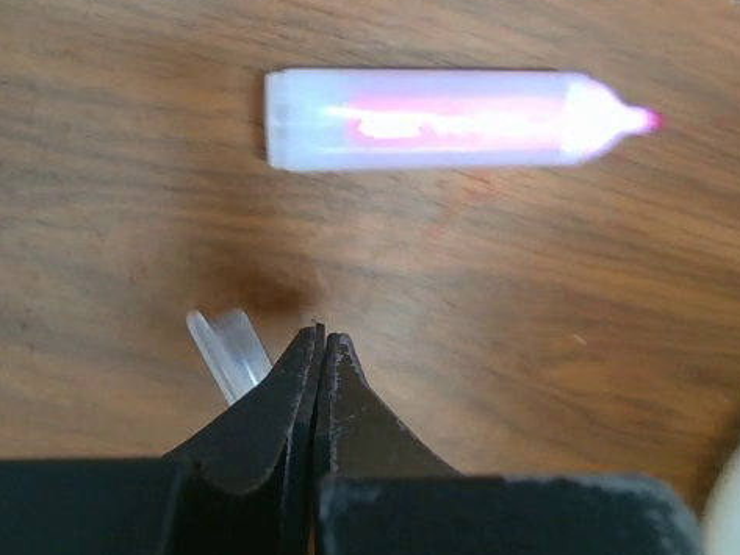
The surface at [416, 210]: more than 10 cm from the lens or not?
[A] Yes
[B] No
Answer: A
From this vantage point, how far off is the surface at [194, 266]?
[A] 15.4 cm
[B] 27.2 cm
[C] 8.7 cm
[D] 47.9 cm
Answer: A
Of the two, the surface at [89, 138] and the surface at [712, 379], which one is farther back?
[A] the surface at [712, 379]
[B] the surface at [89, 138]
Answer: A
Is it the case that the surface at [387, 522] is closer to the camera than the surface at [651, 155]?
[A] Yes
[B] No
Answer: A
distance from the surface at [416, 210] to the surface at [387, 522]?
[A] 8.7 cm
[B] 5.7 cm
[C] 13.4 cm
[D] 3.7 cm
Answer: C
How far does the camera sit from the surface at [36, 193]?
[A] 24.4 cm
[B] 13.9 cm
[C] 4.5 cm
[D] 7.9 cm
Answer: B
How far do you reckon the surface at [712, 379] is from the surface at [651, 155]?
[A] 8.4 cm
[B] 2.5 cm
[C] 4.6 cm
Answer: A
